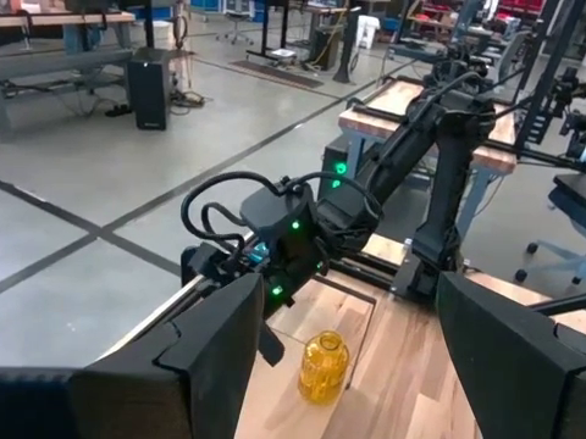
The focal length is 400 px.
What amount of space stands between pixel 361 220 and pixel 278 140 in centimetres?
335.5

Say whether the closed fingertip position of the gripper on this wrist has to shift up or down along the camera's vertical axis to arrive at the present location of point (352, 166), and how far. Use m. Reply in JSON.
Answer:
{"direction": "up", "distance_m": 0.278}

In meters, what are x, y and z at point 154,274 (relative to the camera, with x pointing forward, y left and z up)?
(2.030, 0.690, -0.280)

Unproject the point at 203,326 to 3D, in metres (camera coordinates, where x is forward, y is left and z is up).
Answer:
(0.073, 0.016, -0.020)

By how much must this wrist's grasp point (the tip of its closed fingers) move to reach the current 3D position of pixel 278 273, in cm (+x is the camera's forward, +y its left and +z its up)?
(33.6, 3.2, -4.1)

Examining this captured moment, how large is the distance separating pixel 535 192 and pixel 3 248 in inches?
147.05

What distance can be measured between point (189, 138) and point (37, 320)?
2.164m

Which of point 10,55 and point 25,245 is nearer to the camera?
point 25,245

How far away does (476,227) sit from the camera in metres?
2.643

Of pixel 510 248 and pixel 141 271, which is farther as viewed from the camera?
pixel 510 248

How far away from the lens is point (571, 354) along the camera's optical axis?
0.060 m

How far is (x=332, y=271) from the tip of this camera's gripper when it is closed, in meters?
0.742

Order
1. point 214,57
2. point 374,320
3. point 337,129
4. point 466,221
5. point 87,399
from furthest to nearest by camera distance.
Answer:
point 214,57 > point 337,129 > point 466,221 > point 374,320 > point 87,399

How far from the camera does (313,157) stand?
3497 mm

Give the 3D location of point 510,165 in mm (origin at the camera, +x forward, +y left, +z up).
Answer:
(1540, -884, 220)

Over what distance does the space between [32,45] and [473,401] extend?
419.3 cm

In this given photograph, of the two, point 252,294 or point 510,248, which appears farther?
point 510,248

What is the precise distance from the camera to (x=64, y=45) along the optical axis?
139.58 inches

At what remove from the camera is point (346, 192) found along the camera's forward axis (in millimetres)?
492

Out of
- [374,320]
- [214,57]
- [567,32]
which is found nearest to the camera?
[374,320]

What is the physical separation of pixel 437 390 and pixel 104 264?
1.880 m

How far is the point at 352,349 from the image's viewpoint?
67.0 cm

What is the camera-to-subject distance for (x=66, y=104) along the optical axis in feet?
12.243

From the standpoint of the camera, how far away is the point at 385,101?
209.9 cm

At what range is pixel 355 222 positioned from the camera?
1.534 ft

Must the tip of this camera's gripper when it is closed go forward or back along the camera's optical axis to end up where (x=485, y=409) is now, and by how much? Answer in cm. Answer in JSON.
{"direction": "back", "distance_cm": 2.9}

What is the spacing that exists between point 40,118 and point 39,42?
0.635 m
